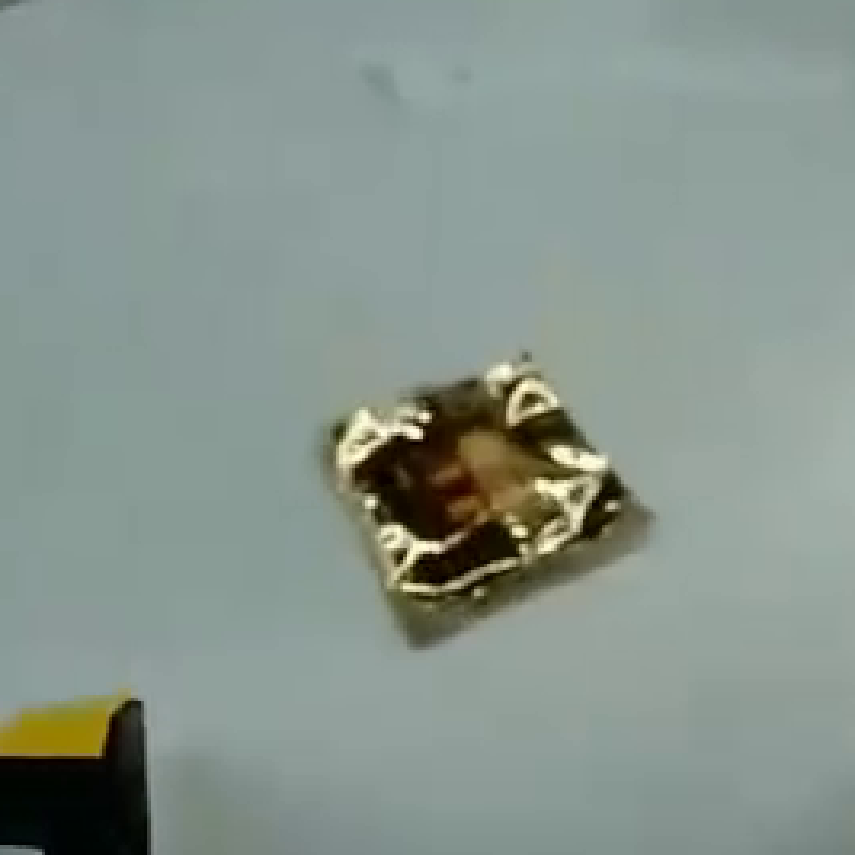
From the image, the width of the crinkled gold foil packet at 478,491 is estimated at 6 cm.
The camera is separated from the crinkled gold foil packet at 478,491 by 17 cm.
